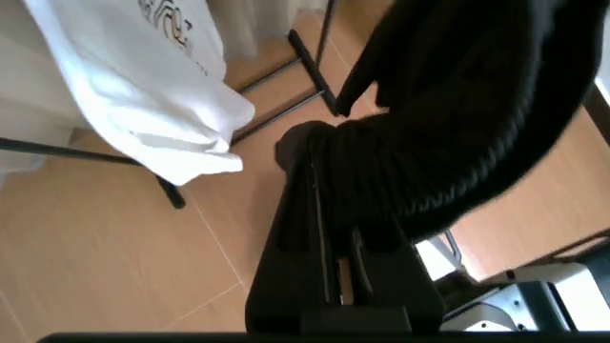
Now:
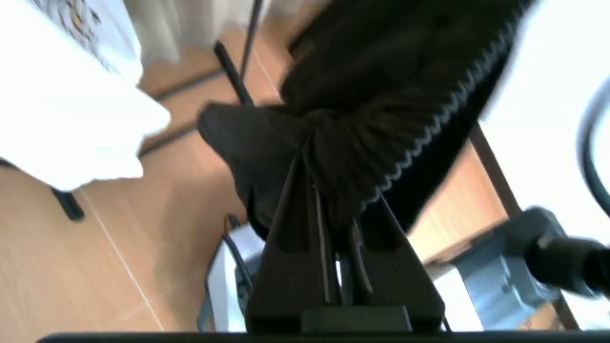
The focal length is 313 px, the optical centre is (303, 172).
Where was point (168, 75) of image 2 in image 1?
[248, 69]
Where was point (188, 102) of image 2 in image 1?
[268, 92]
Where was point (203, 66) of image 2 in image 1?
[279, 56]
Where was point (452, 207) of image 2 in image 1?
[559, 188]
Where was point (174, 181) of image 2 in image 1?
[259, 170]
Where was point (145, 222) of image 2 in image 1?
[235, 208]
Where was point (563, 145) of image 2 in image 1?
out of view
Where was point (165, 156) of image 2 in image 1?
[249, 147]
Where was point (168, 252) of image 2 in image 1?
[256, 235]
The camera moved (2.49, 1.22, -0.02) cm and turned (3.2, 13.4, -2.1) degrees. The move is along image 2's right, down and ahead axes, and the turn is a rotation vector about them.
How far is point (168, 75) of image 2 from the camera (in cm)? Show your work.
Same point in image 1: (248, 69)
Lens distortion: small
Corrected for the turn = (248, 69) rotated by (-3.2, -13.4, 2.1) degrees = (173, 78)
Parallax in x = 173 − 168 = 5 px, too small to triangulate
Estimated depth ≈ 121.8 cm
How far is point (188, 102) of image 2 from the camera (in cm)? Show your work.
Same point in image 1: (268, 92)
Lens distortion: small
Corrected for the turn = (268, 92) rotated by (-3.2, -13.4, 2.1) degrees = (194, 104)
Parallax in x = 194 − 188 = 6 px, too small to triangulate
Estimated depth ≈ 123.1 cm
